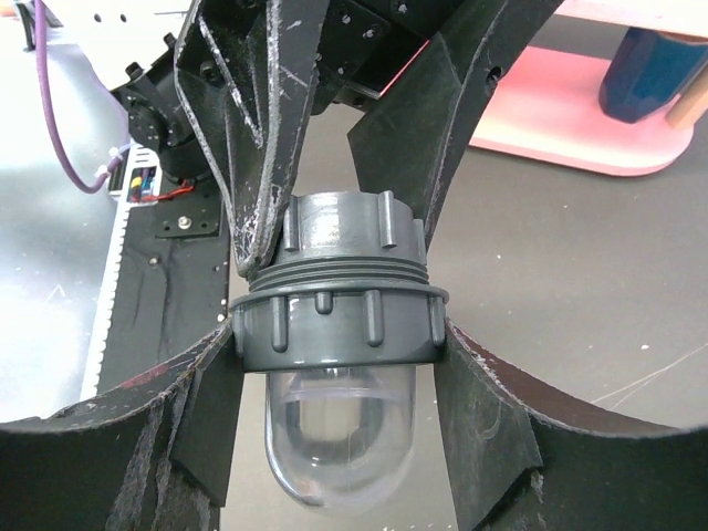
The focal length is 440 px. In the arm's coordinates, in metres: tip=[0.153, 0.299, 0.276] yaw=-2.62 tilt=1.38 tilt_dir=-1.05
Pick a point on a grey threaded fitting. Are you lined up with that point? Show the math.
Grey threaded fitting: at (343, 298)
Where the gripper would land, going straight down: (343, 327)
Error right in the picture ≈ 0.000 m
Error up in the picture ≈ -0.007 m (measured parallel to the ground, though from here the point appears above the landing spot)
Picture right, in the arm's axes = (cos(yaw), sin(yaw)) = (cos(-2.62), sin(-2.62)) = (-0.867, -0.498)
Picture up, in the arm's axes = (-sin(yaw), cos(yaw)) = (0.498, -0.867)
Move = error right × picture right + error up × picture up = 0.000 × (-0.867, -0.498) + (-0.007) × (0.498, -0.867) = (-0.003, 0.006) m
New position = tip + move = (0.153, 0.299) + (-0.003, 0.006) = (0.150, 0.305) m
Length of the move = √((-0.003)² + 0.006²) = 0.007 m
Lined up (within 0.02 m)? 0.007 < 0.02, so yes
